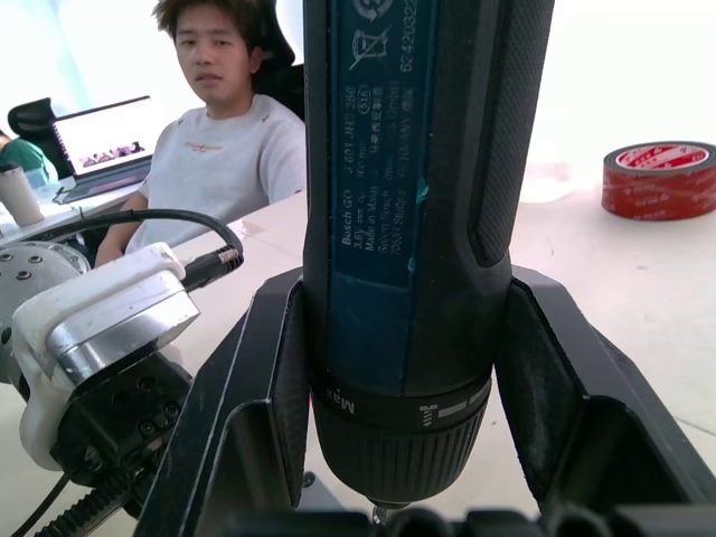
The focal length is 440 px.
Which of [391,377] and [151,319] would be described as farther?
[151,319]

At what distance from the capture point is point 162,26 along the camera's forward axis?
2.852 feet

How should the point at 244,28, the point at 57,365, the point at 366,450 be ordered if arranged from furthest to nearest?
the point at 244,28, the point at 57,365, the point at 366,450

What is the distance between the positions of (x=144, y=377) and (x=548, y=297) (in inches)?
5.42

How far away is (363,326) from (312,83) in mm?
39

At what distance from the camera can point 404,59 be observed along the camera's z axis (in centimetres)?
5.7

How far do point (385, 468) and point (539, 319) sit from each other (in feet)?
0.146

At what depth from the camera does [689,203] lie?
43.7cm

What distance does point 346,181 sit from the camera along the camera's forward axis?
0.065 m

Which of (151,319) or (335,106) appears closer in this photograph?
(335,106)

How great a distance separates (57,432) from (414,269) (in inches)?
6.04

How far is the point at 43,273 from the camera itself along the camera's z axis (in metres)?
0.192

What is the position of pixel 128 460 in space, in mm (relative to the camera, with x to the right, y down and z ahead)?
(-78, 65, 146)

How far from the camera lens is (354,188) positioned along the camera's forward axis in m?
0.065

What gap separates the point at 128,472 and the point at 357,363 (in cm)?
11.9

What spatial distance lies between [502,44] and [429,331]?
0.140 ft

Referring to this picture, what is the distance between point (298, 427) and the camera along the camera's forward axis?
7.4 centimetres

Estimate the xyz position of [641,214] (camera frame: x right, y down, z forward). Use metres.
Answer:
(0.298, -0.055, 0.457)

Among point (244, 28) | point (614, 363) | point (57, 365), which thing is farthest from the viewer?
point (244, 28)

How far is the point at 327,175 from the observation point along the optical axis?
6.6 centimetres

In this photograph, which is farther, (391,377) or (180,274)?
(180,274)

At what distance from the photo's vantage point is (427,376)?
0.246 feet

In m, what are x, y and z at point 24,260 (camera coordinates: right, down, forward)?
(-0.152, -0.003, 0.195)
